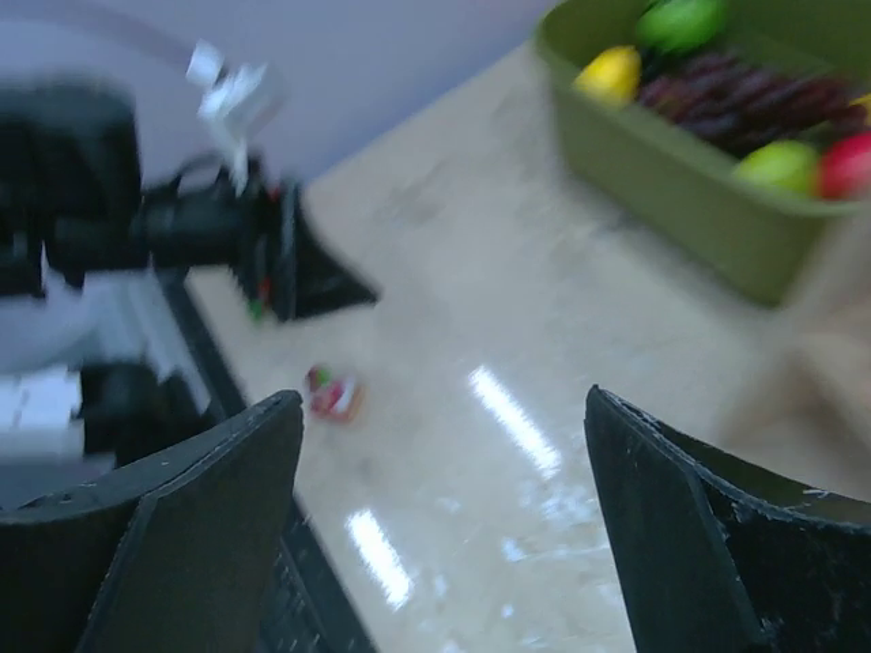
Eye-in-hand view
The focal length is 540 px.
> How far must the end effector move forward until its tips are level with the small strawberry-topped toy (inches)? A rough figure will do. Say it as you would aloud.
eight inches
